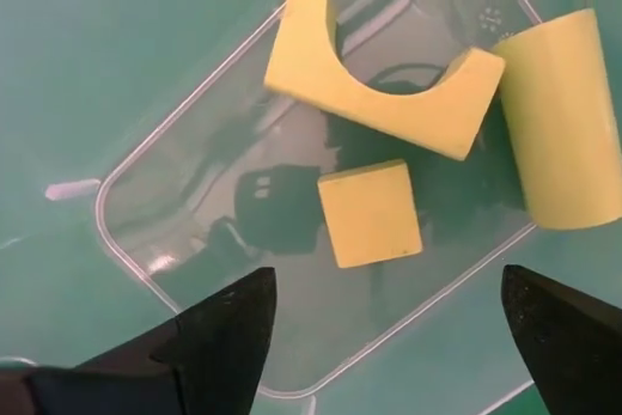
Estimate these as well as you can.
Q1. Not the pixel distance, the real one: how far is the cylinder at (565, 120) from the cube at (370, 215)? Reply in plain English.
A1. 63mm

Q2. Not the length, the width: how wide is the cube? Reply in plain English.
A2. I'd estimate 30mm.

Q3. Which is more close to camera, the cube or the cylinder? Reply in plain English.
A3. Looks like the cylinder.

